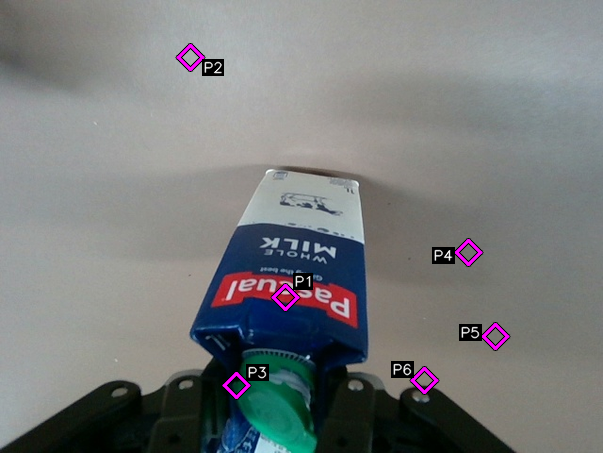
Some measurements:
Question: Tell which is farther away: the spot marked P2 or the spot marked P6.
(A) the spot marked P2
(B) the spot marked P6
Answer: B

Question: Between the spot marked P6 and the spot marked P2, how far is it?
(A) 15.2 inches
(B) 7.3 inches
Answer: A

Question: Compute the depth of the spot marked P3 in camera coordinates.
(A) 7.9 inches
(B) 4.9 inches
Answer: B

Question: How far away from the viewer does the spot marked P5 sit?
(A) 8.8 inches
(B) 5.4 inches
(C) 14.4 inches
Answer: C

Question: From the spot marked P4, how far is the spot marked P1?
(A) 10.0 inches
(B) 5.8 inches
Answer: A

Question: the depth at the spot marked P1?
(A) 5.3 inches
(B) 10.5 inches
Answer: A

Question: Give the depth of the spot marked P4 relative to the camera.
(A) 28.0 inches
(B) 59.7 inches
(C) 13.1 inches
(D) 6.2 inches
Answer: C

